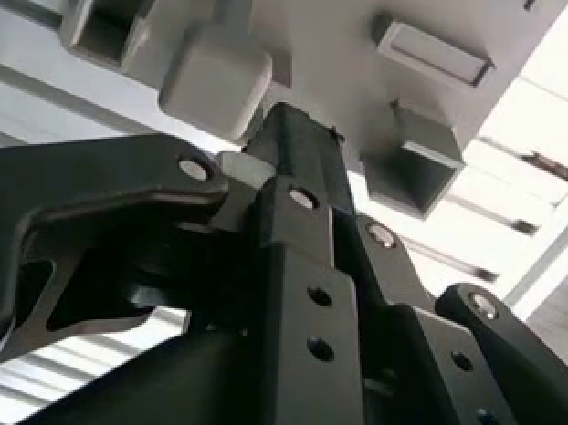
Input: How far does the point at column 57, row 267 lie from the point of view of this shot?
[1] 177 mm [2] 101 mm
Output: 2
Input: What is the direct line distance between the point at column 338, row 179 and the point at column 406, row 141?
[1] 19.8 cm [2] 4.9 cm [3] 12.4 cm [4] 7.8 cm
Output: 1
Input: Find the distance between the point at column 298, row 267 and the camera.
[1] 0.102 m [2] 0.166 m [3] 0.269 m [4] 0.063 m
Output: 1
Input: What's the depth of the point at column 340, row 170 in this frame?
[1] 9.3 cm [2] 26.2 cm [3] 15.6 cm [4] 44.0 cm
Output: 3
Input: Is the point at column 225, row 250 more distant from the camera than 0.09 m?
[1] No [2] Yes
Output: 2
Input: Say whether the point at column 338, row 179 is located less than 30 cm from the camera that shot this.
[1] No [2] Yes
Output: 2
